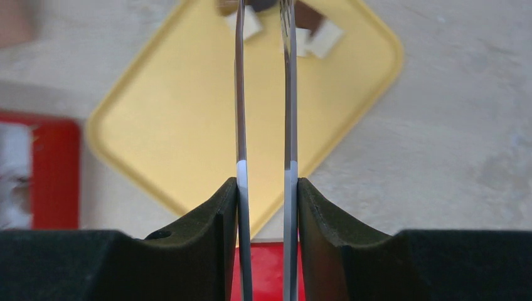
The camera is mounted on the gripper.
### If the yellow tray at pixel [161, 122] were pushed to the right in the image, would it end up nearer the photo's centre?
yes

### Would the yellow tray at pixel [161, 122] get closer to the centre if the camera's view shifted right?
no

